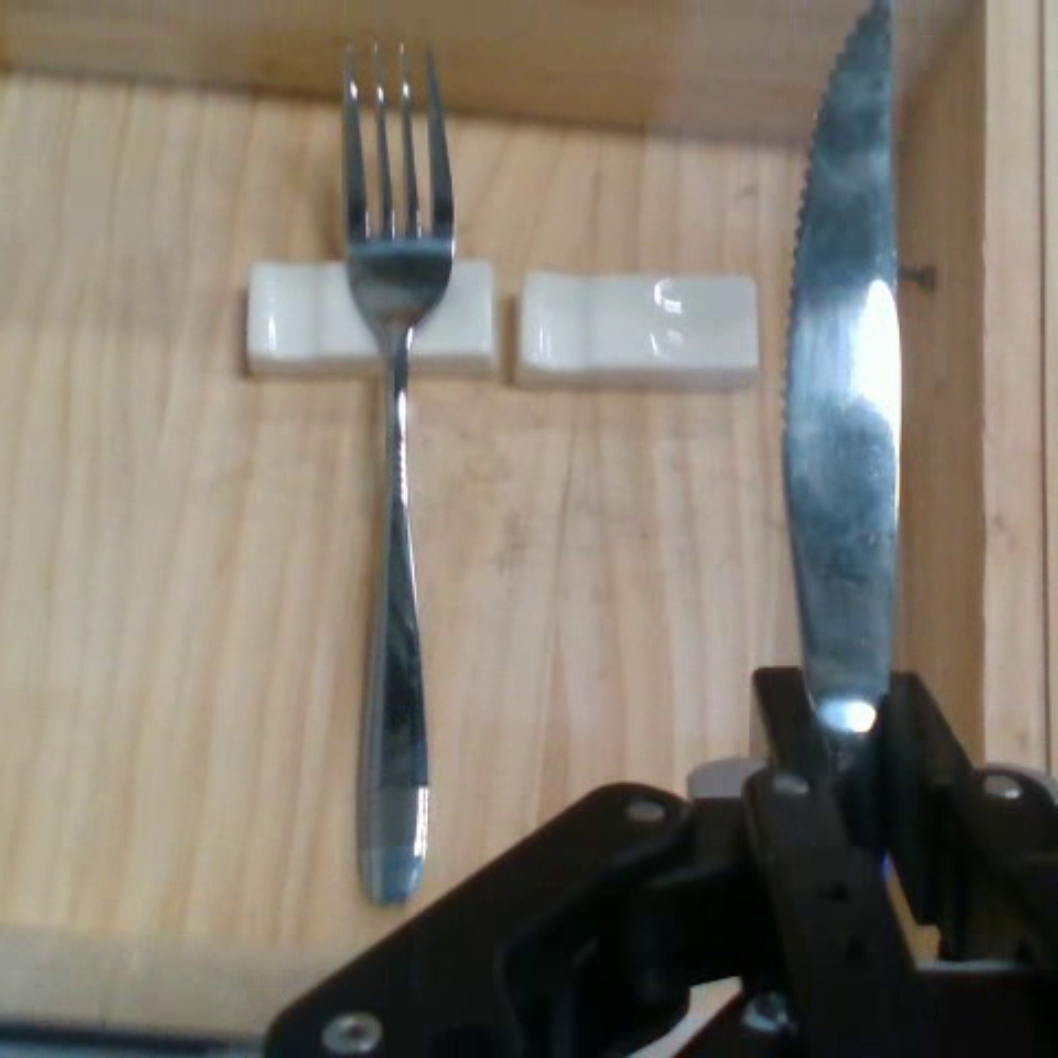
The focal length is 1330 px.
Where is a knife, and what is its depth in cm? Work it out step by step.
Pixel: (843, 419)
Opposite edges: (787, 380), (899, 383)
Size in the image = sqrt((899 - 787)^2 + (383 - 380)^2) = 112 px
True size ≈ 1.4 cm
Depth = focal length * true size / size in the image = 1330 * 1.4 / 112 = 16.6 cm
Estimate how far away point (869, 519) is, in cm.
17.1
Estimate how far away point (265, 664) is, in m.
0.394
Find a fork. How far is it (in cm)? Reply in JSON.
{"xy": [397, 508], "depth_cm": 39.9}
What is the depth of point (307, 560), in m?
0.401
